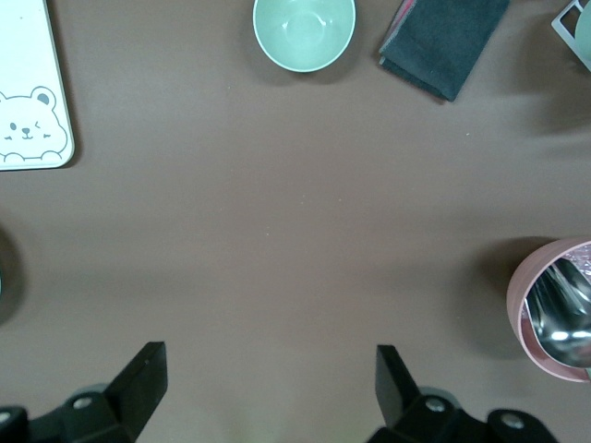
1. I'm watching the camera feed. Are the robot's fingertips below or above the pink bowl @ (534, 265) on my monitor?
below
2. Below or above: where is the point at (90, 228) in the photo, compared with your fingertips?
above
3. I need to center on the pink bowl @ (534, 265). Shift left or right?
right
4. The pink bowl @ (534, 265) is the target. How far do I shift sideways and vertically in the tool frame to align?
right: 31.5 cm, down: 2.8 cm
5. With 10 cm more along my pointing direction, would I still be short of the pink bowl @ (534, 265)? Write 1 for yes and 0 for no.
1
